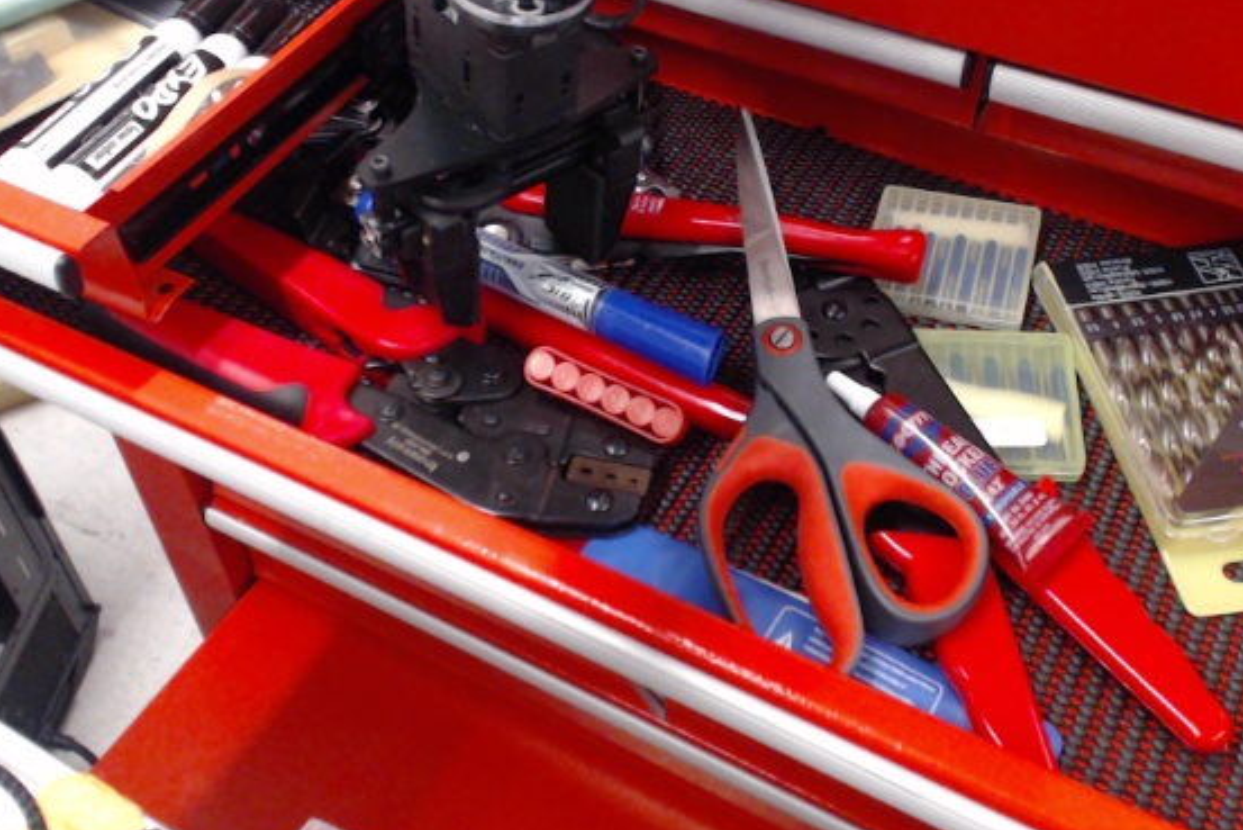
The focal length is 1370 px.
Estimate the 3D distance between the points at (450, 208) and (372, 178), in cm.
2.5
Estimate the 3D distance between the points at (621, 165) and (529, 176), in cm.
3.0
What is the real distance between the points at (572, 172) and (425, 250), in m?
0.068
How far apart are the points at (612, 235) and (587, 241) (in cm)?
0.9
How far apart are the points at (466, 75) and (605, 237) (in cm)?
8.3
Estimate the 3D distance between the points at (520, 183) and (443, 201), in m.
0.030
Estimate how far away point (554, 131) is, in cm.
38.5
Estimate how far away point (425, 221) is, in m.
0.374
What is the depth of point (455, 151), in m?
0.374
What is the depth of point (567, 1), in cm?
35.1
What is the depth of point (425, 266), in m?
0.387
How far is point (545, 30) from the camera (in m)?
0.347
